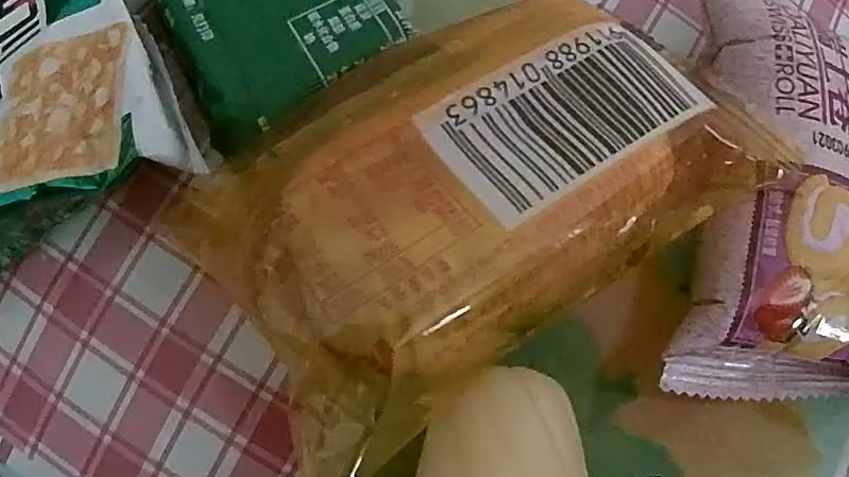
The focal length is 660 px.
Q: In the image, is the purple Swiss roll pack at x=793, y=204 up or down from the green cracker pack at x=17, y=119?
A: Down
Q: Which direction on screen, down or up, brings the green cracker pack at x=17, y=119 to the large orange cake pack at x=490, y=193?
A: Down
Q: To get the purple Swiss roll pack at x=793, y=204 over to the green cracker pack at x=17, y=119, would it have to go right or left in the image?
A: Left
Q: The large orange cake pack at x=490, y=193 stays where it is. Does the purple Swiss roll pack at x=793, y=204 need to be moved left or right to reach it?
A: Left
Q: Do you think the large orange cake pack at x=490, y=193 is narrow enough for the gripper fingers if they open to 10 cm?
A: Yes
